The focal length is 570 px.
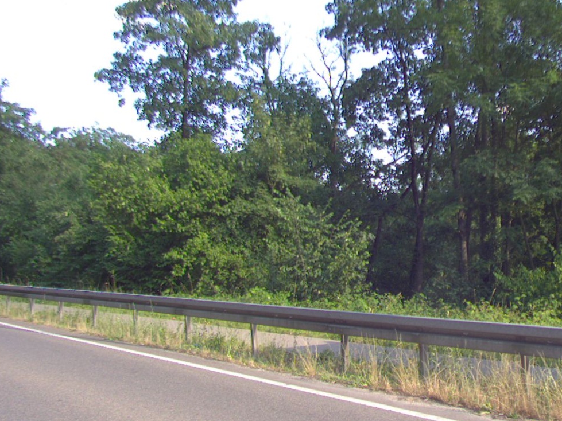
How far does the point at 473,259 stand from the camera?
20457 mm

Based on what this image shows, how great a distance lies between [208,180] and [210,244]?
3.16 metres

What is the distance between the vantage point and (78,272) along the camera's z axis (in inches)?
1028

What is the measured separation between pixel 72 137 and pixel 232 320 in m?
45.4

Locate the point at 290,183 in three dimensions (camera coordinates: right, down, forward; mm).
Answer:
(349, -870, 19473)

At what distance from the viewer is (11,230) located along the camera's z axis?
113ft

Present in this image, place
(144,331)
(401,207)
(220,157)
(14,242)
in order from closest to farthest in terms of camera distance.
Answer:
(144,331) → (220,157) → (401,207) → (14,242)

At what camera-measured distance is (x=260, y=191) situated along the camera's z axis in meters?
19.5

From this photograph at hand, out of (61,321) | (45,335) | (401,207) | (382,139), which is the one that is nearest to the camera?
(45,335)

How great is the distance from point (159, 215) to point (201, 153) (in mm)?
2511

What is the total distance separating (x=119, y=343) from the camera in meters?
11.0

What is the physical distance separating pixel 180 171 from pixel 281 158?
5430mm

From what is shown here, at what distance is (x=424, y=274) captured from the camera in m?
30.0

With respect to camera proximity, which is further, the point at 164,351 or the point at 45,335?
the point at 45,335

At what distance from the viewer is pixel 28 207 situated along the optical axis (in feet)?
116

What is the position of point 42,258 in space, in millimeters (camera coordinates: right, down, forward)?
(-10562, 2199, 28088)

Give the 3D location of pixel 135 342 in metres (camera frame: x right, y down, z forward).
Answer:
(-2.63, 2.37, 11.02)

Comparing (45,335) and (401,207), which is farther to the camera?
(401,207)

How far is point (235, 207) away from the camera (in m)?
18.9

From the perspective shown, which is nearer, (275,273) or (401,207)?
(275,273)

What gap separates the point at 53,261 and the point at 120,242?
30.2 ft

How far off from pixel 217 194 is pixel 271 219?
1.87 metres

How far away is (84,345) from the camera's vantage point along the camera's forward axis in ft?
36.1
